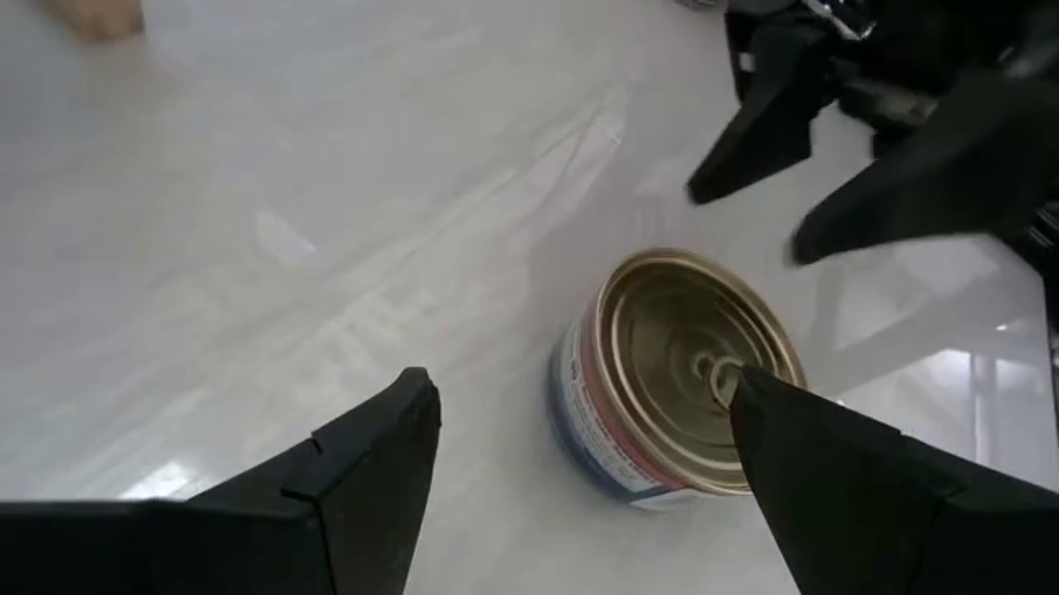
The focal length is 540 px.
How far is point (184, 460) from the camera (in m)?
0.140
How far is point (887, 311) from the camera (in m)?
0.323
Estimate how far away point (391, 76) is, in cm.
24.6
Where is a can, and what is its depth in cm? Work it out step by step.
Pixel: (679, 323)
Opposite edges: (612, 494), (729, 274)
Span in the image = sqrt((729 - 612)^2 + (494 - 274)^2) = 249 px
Real span: about 9.0 cm
Depth = focal length * real span / span in the image = 540 * 9.0 / 249 = 19.5 cm
